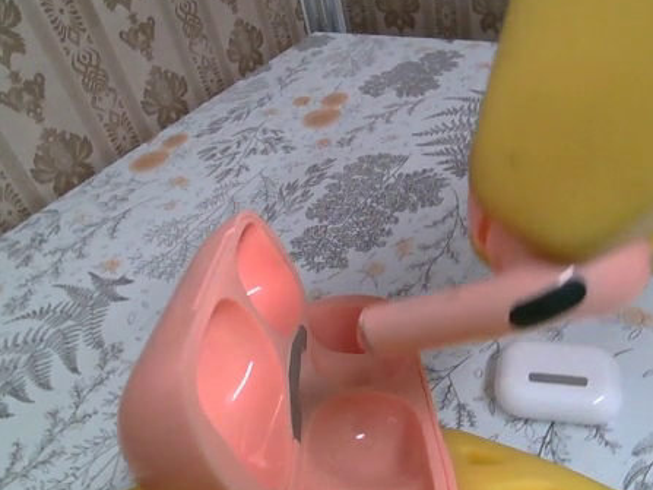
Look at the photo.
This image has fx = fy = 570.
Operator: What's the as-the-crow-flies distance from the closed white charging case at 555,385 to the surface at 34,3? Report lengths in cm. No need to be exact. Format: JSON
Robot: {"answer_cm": 54}
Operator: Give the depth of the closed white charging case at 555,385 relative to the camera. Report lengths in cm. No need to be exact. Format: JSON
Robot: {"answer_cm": 27}
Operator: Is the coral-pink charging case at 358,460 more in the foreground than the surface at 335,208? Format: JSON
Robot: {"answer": true}
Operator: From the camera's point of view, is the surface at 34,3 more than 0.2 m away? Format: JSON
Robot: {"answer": true}
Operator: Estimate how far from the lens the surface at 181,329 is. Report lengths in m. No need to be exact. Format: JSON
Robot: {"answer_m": 0.06}
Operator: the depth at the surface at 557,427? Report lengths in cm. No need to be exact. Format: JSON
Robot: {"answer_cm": 27}
